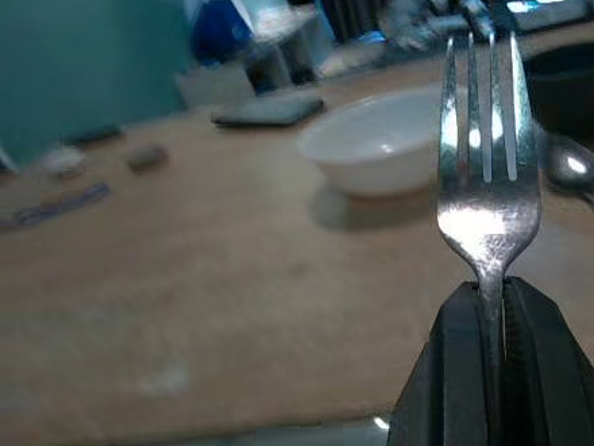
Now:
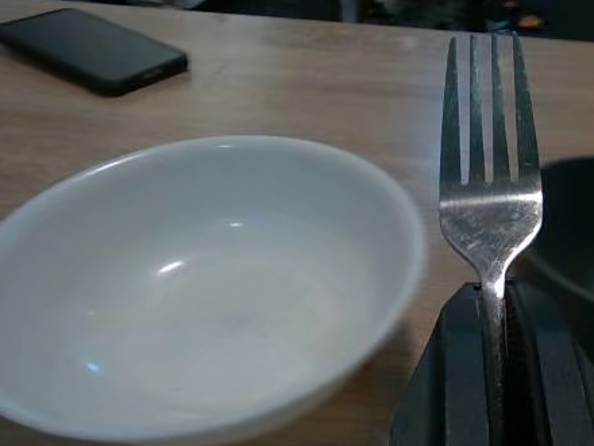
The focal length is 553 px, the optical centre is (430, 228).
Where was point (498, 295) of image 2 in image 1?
on the gripper
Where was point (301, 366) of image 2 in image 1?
hidden
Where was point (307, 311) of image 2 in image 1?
hidden
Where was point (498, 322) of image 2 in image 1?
on the gripper
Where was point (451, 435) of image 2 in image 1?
on the gripper
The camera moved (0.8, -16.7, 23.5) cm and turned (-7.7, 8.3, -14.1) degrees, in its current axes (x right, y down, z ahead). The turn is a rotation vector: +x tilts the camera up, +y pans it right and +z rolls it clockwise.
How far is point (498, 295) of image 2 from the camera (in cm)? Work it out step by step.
Same point in image 1: it moves with the camera, so can't triangulate
Depth: about 10.4 cm
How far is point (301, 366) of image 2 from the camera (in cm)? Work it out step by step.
Same point in image 1: hidden, so can't triangulate
Depth: about 19.8 cm
